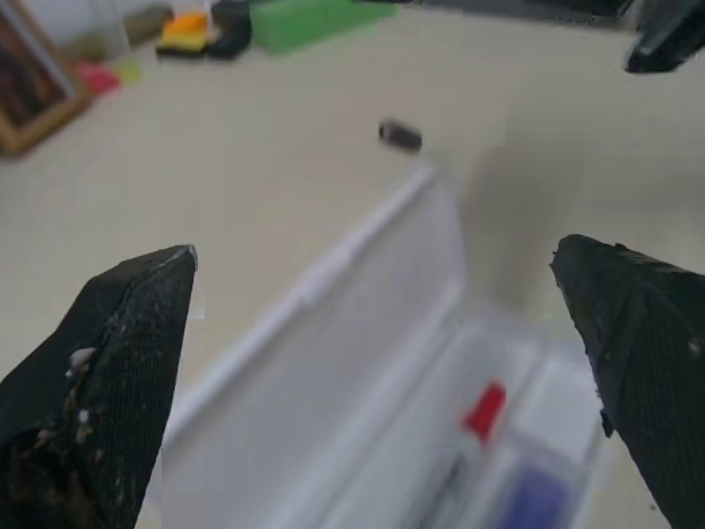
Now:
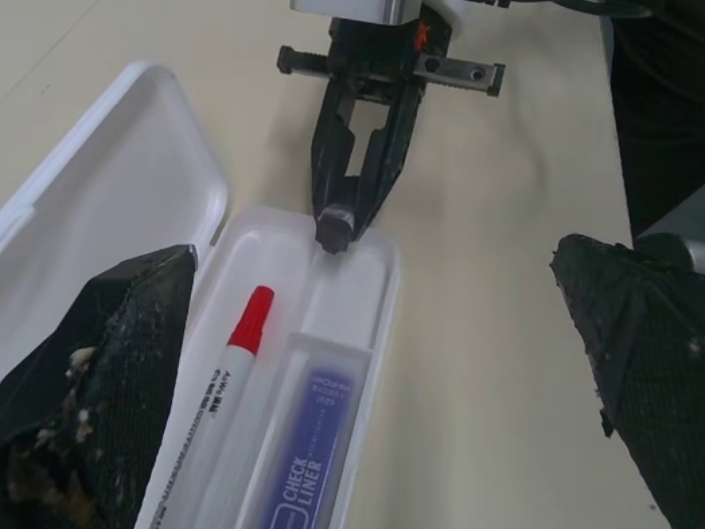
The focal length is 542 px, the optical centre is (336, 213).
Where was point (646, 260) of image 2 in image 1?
on the gripper
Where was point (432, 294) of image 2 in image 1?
hidden
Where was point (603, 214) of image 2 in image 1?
out of view
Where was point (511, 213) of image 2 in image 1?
out of view
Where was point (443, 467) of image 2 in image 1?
out of view
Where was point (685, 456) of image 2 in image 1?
on the gripper
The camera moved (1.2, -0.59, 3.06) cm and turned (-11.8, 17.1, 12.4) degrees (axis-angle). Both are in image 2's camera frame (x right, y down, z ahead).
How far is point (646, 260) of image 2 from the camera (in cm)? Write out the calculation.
In image 1: it moves with the camera, so can't triangulate
Depth ≈ 8.5 cm
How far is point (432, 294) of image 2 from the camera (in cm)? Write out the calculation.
In image 1: hidden, so can't triangulate
Depth ≈ 27.8 cm
